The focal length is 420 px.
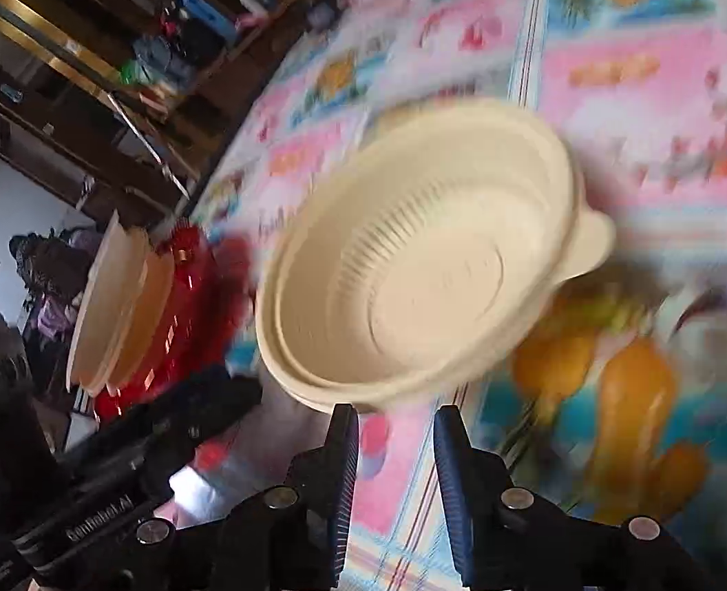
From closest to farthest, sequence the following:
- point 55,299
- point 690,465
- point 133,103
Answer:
point 690,465, point 133,103, point 55,299

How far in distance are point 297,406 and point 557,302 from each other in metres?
0.145

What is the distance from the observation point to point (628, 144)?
0.515ft

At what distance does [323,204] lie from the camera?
8.57 inches

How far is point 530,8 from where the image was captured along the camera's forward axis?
25.3cm

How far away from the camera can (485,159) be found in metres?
0.174

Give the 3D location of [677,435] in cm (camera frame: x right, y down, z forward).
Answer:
(9.9, 4.4, 10.1)

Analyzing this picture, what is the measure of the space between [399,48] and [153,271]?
294mm

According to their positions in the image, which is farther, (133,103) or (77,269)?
(77,269)

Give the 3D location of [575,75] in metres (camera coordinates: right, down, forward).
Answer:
(0.118, -0.127, 0.195)

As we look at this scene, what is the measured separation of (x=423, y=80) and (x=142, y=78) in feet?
6.636

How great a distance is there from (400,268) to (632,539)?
0.168 metres

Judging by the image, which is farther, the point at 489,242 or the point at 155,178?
the point at 155,178

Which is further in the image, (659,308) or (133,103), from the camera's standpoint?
(133,103)

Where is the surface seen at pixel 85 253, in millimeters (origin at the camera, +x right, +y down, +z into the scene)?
(-2243, -346, 2867)

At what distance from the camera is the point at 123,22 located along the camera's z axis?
1.641m

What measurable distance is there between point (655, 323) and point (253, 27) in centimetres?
172.4

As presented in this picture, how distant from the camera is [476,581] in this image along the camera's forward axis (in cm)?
6.3

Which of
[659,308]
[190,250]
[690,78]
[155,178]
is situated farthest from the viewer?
[155,178]

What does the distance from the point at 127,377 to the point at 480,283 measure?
26.3cm

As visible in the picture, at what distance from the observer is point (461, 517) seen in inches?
2.99

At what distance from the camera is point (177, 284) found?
0.304m

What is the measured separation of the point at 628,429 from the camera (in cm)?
11.4
